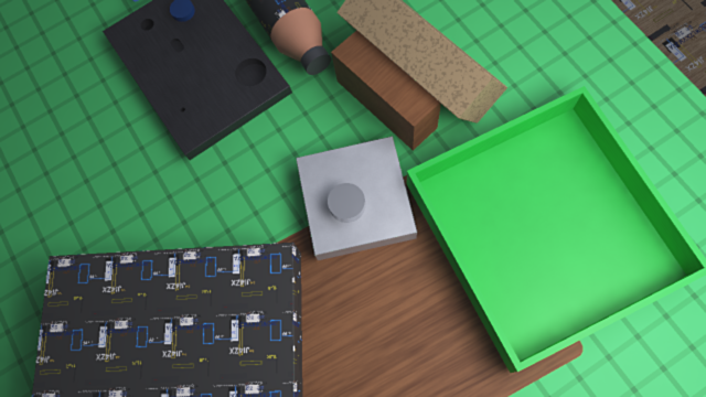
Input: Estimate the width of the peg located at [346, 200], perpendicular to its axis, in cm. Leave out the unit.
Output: 3.6
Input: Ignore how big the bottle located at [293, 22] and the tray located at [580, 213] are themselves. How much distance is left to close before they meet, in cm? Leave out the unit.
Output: 15.3
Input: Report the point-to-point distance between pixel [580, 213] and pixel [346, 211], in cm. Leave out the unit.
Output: 22.7
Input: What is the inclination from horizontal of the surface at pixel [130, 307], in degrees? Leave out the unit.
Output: 0
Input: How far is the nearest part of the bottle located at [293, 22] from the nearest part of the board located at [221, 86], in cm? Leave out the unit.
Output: 1.4
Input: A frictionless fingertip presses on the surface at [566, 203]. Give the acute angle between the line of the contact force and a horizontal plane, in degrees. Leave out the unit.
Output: 90
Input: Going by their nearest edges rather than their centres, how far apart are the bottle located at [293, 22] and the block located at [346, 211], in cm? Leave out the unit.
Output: 9.2
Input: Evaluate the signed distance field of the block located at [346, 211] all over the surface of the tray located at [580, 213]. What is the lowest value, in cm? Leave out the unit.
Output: 0.4
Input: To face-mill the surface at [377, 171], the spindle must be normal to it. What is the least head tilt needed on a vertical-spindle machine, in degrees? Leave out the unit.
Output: 0
